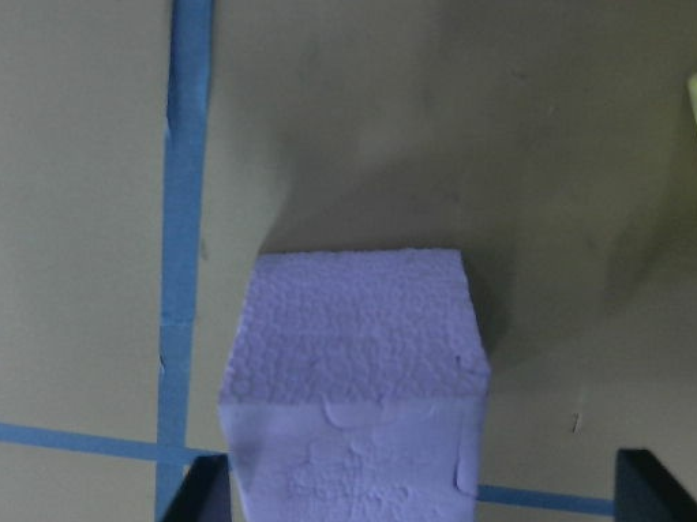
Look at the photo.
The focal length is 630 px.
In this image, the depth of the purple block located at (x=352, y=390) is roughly 13.6 centimeters.
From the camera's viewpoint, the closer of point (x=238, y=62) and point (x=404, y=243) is point (x=238, y=62).
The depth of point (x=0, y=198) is 17.5 centimeters.
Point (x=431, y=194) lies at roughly 17.1 centimeters from the camera.
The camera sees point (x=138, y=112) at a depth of 16.0 centimeters.
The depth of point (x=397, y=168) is 16.7 centimeters.
